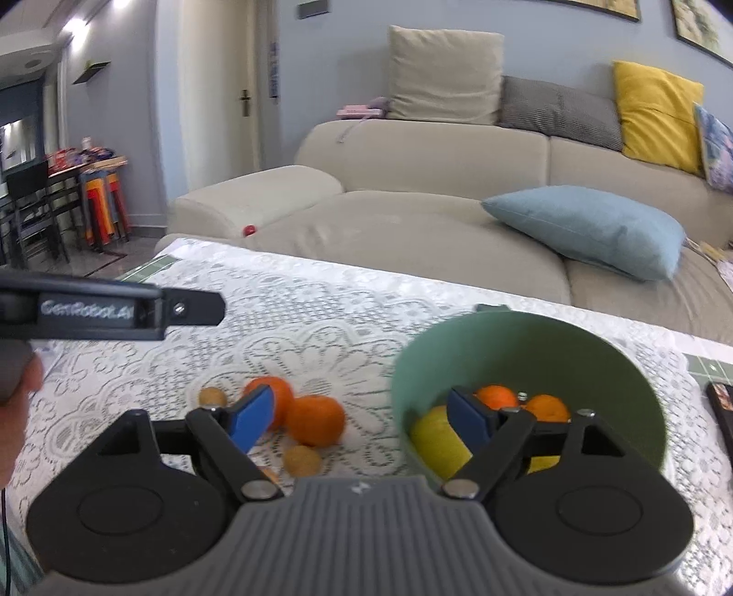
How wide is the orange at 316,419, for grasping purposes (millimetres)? 44 mm
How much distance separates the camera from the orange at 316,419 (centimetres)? 23.9 cm
